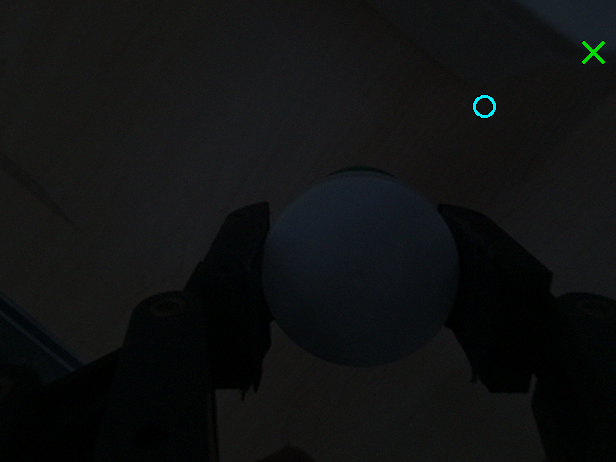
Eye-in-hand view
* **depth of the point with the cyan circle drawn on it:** 0.219 meters
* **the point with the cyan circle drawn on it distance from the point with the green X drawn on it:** 0.127 meters
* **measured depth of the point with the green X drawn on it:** 0.097 meters
